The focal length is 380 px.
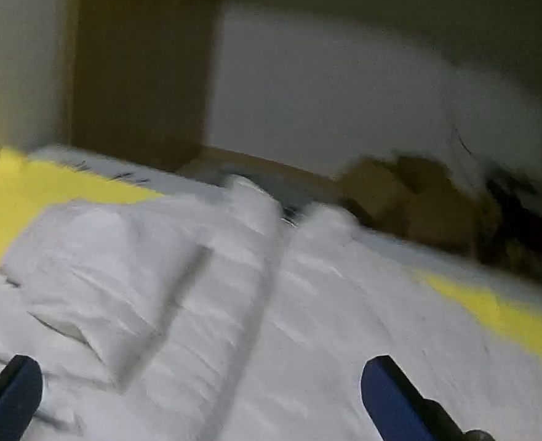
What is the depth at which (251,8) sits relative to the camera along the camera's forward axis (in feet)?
5.49

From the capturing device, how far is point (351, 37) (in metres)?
1.64

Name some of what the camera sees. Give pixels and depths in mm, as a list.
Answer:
- large white garment (205, 324): 329 mm

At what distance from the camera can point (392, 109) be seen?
174.0 cm

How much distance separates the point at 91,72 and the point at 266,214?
0.76 m

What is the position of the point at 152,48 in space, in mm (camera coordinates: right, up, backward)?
(-403, 629, -1215)

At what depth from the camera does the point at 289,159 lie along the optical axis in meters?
1.98

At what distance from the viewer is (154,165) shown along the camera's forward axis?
5.025ft

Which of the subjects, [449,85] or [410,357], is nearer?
[410,357]

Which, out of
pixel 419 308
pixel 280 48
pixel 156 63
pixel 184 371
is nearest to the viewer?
pixel 184 371

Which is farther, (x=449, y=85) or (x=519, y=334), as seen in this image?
(x=449, y=85)

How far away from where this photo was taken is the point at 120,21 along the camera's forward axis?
0.97 meters

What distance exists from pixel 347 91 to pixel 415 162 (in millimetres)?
481

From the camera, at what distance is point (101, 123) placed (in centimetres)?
106.6

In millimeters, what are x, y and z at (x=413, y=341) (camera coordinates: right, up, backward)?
(159, -126, -375)

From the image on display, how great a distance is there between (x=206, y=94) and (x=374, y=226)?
1.11 metres

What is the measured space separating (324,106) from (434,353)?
1.62 meters

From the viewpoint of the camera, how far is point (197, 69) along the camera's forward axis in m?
1.66
